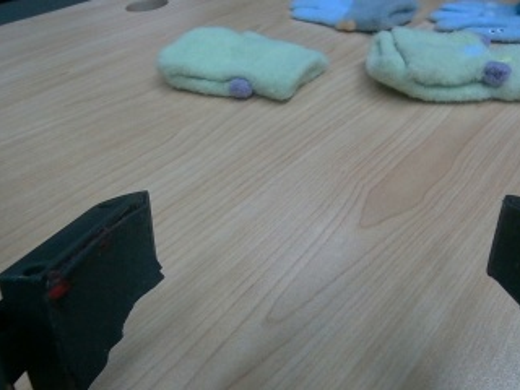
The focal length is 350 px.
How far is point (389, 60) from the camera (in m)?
0.222
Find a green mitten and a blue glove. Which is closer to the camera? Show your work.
Green mitten: at (221, 60), depth: about 25.0 cm
Blue glove: at (364, 18), depth: about 30.4 cm
Compare the depths: 25.0 < 30.4
Closer to the camera: green mitten
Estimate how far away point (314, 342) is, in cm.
12.4
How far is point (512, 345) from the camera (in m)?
0.120
